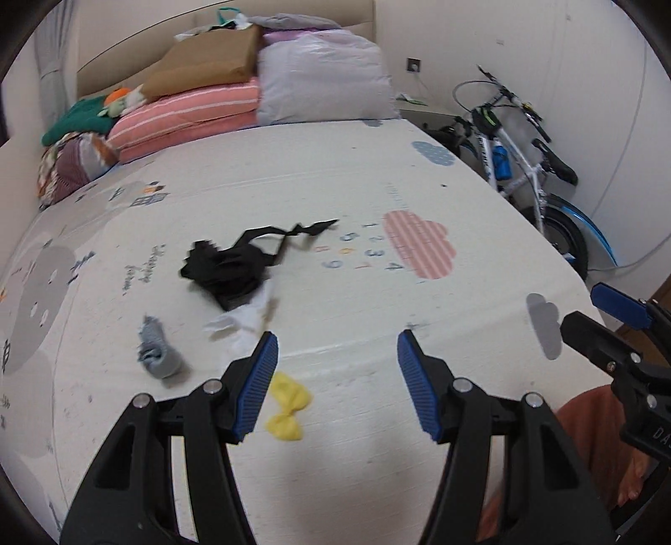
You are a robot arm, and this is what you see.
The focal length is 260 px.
Let me know whether point (231,106) is farther from the camera than 0.5 m.
Yes
Give the depth of point (355,412) relative to the camera. [m] Leave out the unit.
0.231
How much extra depth does point (393,97) have over point (421,193) (m)? Leave out the unit.
0.275
Camera distance of point (391,121) (m)? Leave out the unit.
0.798
Taking point (382,425) as the closer one, how much farther is point (503,307) (m)? Leave out the unit.
0.085
